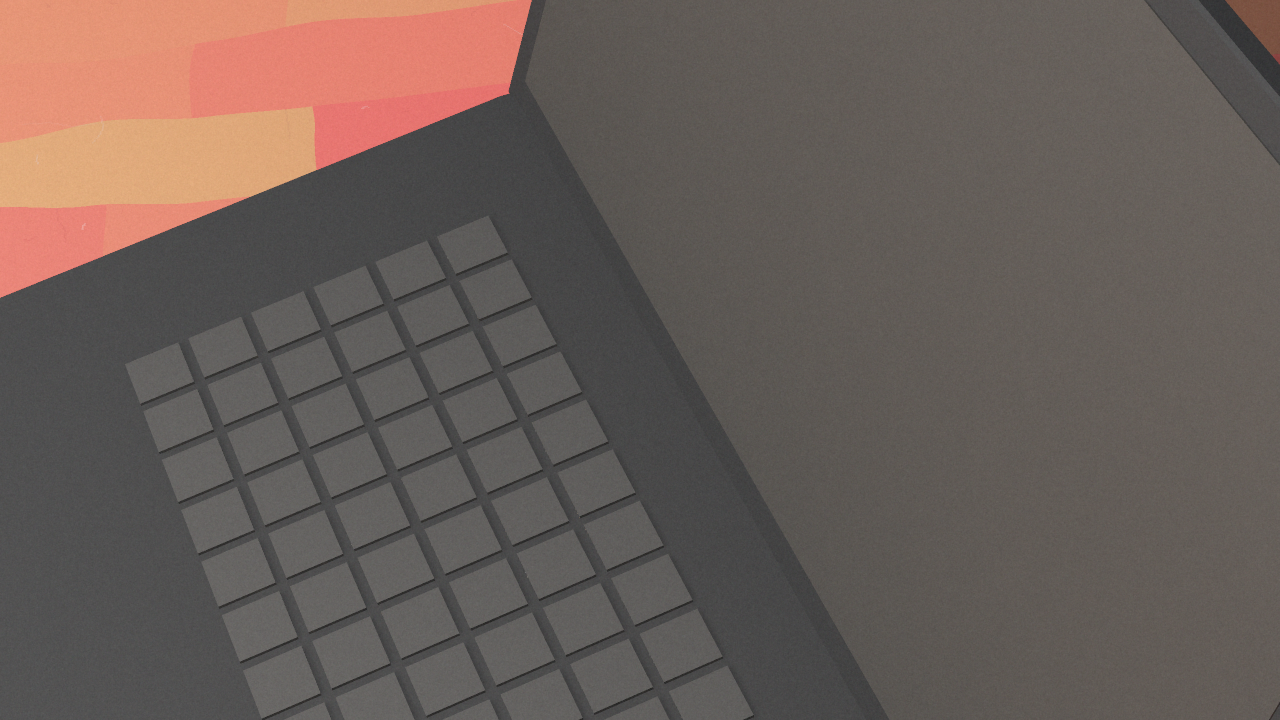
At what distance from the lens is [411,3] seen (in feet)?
2.833

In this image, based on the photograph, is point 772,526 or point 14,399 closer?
point 772,526

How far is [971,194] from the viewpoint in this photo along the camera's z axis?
0.597 m

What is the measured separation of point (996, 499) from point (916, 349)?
4.3 cm

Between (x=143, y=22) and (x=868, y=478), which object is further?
(x=143, y=22)

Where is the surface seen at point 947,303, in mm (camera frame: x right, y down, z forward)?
(69, -13, 611)

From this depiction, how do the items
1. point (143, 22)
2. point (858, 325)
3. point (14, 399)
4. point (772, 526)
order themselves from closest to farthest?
point (858, 325)
point (772, 526)
point (14, 399)
point (143, 22)

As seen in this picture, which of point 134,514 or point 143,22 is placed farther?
point 143,22

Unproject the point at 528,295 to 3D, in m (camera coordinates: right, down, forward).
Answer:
(-0.031, -0.018, 0.763)

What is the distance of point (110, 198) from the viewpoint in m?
0.829

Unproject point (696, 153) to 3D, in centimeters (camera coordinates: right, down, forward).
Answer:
(1.5, -5.4, 71.2)

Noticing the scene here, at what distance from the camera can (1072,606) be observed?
1.900 feet

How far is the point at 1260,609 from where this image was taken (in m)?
0.522

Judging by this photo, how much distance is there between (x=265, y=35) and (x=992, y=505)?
1.159 feet

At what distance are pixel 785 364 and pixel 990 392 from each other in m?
0.092

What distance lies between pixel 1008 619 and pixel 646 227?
18.7 centimetres

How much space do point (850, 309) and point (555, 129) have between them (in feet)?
0.550

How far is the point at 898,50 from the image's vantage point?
61.8 cm

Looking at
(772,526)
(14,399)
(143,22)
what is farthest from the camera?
(143,22)

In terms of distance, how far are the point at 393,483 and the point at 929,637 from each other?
0.168m

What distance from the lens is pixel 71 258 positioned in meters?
0.816

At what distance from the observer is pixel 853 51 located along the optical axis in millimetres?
635

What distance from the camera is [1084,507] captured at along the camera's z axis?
1.874ft
